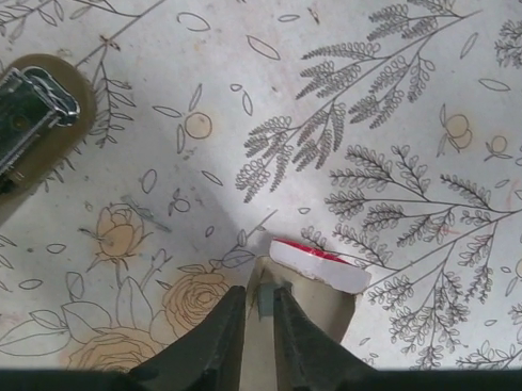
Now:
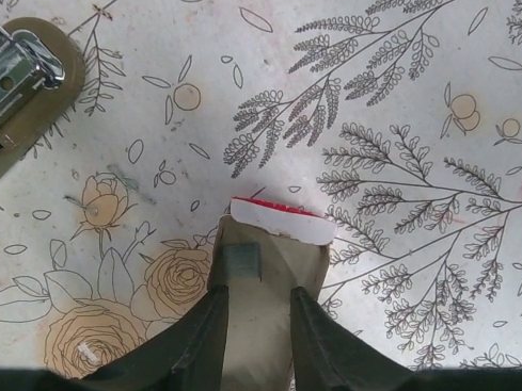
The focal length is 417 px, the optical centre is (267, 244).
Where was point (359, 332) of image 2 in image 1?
[366, 340]
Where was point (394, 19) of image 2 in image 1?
[393, 45]
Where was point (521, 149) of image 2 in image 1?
[508, 164]
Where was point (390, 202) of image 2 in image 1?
[392, 218]
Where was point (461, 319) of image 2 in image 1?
[457, 320]
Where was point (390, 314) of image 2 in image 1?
[394, 321]
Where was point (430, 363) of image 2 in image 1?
[430, 363]
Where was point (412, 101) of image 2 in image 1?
[411, 123]
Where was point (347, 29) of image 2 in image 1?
[350, 55]
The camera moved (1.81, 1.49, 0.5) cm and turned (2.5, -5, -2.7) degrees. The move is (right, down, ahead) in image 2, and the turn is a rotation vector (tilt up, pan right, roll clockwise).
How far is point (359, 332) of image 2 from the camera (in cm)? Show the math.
Same point in image 1: (366, 340)
Lens distortion: small
Without the rotation = (366, 340) rotated by (-2.5, 5, 2.7) degrees = (401, 368)
Parallax in x = 401 - 359 = 42 px
Pixels from centre = 401 - 267 = 134 px
Depth = (focal length × move right - pixels from centre × move ahead) / parallax = (417 × 1.81 - 134 × 0.5) / 42 = (754.77 - 67) / 42 = 687.77 / 42 = 16.4 cm
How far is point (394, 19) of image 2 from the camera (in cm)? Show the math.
Same point in image 1: (393, 45)
Lens distortion: small
Without the rotation = (393, 45) rotated by (-2.5, 5, 2.7) degrees = (440, 68)
Parallax in y = 68 - 19 = 49 px
Pixels from centre = 68 - 244 = -176 px
Depth = (focal length × move down - pixels from centre × move ahead) / parallax = (417 × 1.49 - (-176) × 0.5) / 49 = (621.33 - (-88)) / 49 = 709.33 / 49 = 14.5 cm
